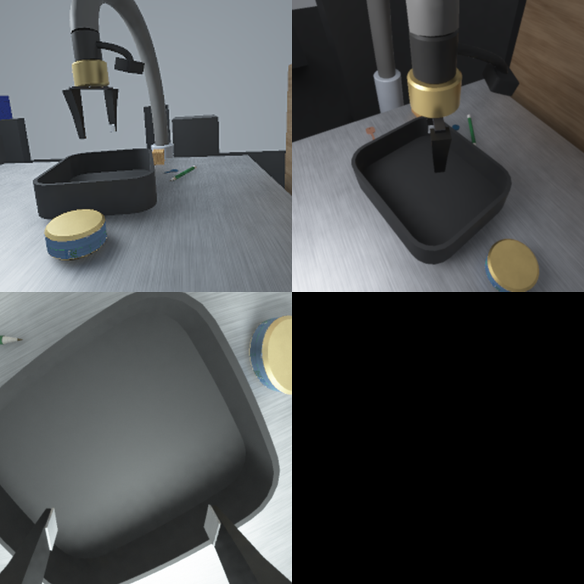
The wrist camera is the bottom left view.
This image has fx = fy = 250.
Q1. Please report the distance between the lens and the can at (285,355). [meters] No need to be exact.
A1. 0.22 meters, roughly.

Q2. Please report the distance between the lens and the bin at (118,444). [meters] No need to be exact.
A2. 0.26 meters, roughly.

Q3. Please report the distance between the lens and pixel (249,489). [meters] No need to be exact.
A3. 0.26 meters, roughly.

Q4. Please report the distance between the lens and pixel (105,340). [meters] No need to be exact.
A4. 0.23 meters, roughly.

Q5. Please report the distance between the lens and pixel (84,346). [meters] No need to be exact.
A5. 0.23 meters, roughly.

Q6. Please report the distance between the lens and pixel (44,346). [meters] No need to be exact.
A6. 0.23 meters, roughly.

